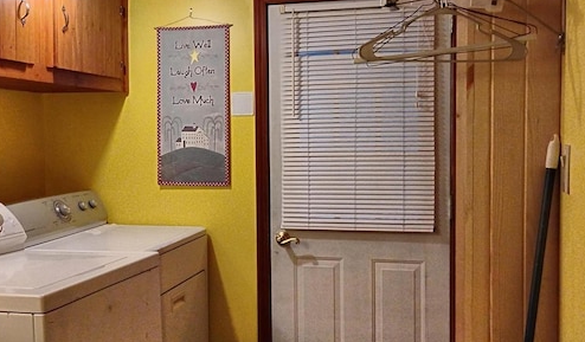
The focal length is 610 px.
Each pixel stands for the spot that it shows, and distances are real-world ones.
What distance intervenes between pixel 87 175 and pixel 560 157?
2.38 meters

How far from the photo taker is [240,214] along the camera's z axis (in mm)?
3003

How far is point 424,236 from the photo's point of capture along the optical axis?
2822 millimetres

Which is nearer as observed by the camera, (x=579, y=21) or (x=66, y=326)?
(x=579, y=21)

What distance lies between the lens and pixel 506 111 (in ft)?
5.35

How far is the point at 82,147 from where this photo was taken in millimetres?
3157

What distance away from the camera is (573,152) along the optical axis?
1426 mm

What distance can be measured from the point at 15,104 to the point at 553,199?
2.46 m

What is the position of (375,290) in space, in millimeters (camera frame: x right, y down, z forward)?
(388, 557, 2877)

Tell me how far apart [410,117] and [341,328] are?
104 centimetres

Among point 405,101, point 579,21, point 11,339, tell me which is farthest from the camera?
point 405,101

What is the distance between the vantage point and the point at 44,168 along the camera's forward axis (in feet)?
10.5

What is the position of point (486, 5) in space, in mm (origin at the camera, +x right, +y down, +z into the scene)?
(435, -373, 1398)

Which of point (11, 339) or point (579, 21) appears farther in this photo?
point (11, 339)

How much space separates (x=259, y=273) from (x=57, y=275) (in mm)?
1214

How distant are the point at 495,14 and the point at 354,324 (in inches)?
68.2

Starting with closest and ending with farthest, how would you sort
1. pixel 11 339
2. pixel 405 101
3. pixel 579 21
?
1. pixel 579 21
2. pixel 11 339
3. pixel 405 101

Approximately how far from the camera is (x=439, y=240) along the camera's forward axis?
2.81m

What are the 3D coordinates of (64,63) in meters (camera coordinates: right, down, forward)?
(-0.96, -0.45, 2.56)

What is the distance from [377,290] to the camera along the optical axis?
288cm

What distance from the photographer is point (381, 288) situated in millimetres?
2870

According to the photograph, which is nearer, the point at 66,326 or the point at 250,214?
the point at 66,326

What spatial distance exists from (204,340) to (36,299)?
55.3 inches
